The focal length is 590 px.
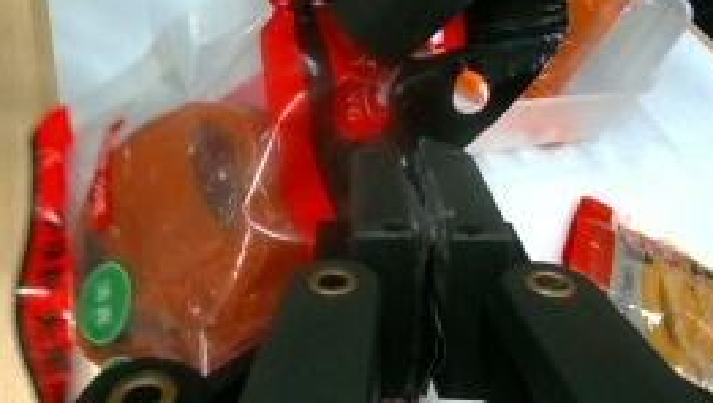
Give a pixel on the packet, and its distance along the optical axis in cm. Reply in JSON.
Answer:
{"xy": [183, 205], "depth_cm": 10.9}

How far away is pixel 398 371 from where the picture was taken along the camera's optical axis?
80 millimetres

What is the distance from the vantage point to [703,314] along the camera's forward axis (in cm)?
29.1

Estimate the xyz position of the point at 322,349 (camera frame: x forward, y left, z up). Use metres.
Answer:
(0.060, 0.003, -0.015)

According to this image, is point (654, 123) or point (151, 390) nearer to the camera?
point (151, 390)

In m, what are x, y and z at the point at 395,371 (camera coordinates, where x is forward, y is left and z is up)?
(0.080, -0.005, -0.022)

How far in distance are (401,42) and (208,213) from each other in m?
0.046

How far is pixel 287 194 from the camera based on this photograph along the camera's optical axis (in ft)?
0.348

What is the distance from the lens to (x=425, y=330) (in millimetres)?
82

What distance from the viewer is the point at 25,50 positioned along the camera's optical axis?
1.124ft

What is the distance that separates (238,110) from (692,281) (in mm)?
276

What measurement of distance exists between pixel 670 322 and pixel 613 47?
0.174 meters

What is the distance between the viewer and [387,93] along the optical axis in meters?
0.108

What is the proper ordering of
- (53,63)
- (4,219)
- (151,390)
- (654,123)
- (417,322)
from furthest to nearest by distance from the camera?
(654,123) > (53,63) > (4,219) > (417,322) > (151,390)

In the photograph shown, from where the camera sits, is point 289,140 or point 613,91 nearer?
point 289,140

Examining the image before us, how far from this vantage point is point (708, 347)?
0.284 m

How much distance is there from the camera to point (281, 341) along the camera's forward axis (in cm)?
6.1
